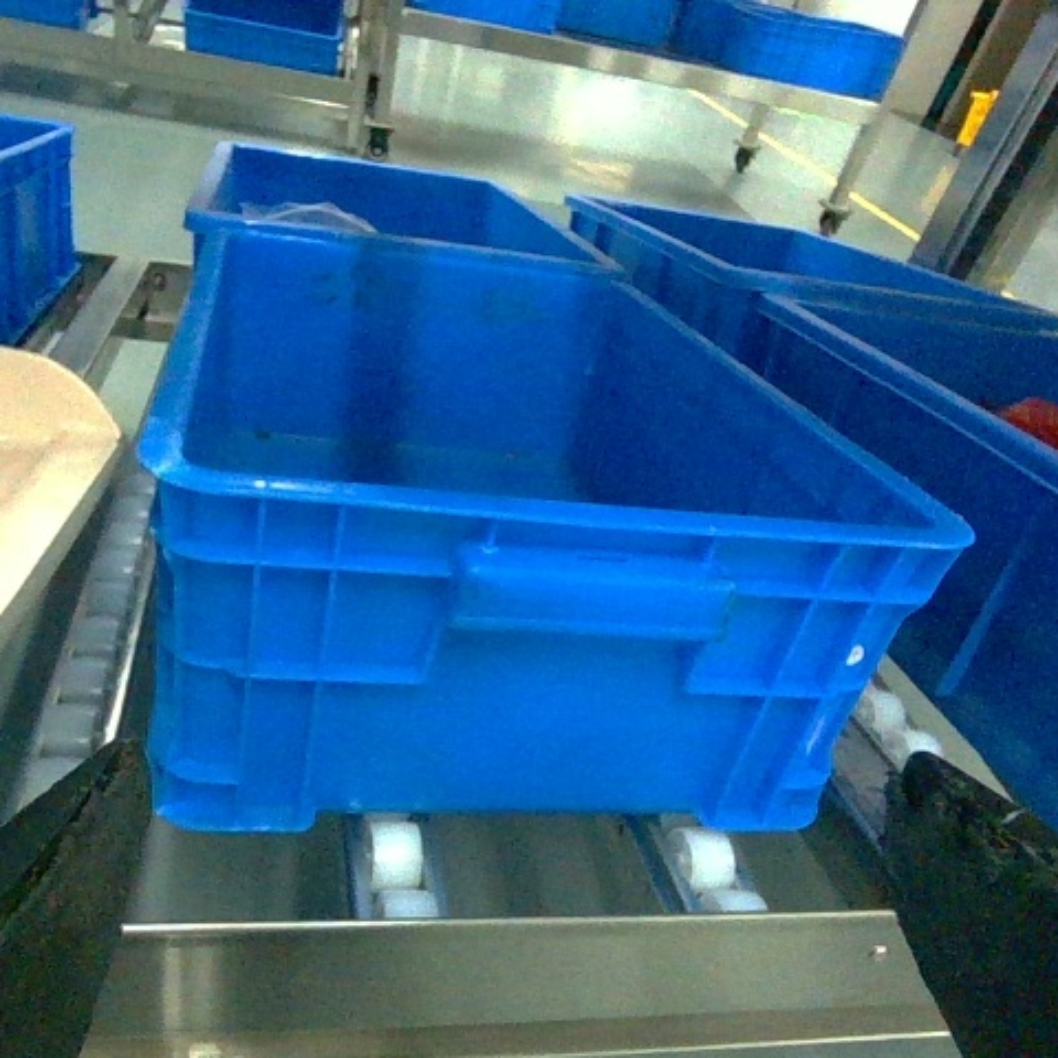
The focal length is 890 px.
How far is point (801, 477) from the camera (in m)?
0.456
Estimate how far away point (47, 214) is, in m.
0.924
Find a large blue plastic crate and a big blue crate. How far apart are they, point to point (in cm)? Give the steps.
Large blue plastic crate: at (706, 265), depth ≈ 82.9 cm
Big blue crate: at (505, 552), depth ≈ 31.8 cm
Difference in the image plane ≈ 36.3 cm
Depth difference = 82.9 - 31.8 = 51.1 cm
Distance = sqrt(difference in the image plane^2 + depth difference^2) = sqrt(36.3^2 + 51.1^2) = 62.7 cm
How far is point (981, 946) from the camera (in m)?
0.080
